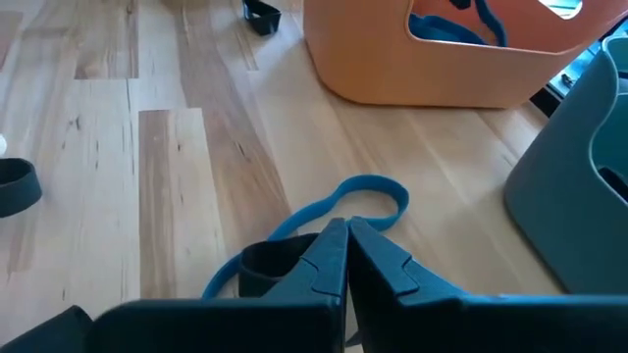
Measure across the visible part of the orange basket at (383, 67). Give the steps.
Physical span ~ 24.1 cm
Edge pixels: (310, 53), (579, 53)
Span in the image = 579 - 310 = 269 px
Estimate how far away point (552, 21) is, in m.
0.331
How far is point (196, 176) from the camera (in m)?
0.207
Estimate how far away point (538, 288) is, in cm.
20.9
